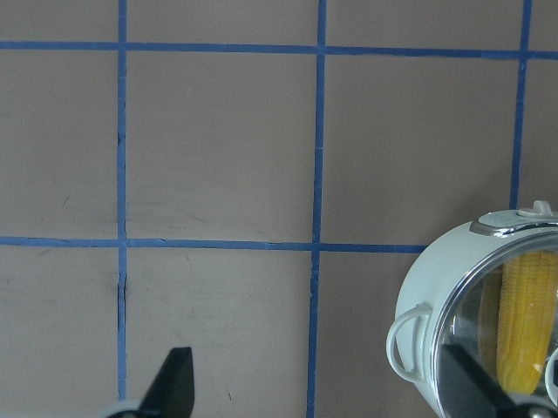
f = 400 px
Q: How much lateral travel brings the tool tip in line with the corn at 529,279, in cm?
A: 23.8 centimetres right
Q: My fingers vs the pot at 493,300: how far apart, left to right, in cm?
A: 23.0 centimetres right
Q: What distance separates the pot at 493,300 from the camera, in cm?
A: 46.2 centimetres
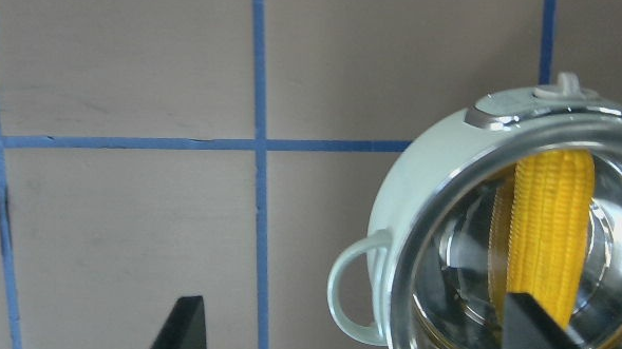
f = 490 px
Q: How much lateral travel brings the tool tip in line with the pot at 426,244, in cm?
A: 5.8 centimetres right
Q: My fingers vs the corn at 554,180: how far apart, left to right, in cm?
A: 15.1 centimetres right
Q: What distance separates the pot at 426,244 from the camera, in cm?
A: 30.3 centimetres
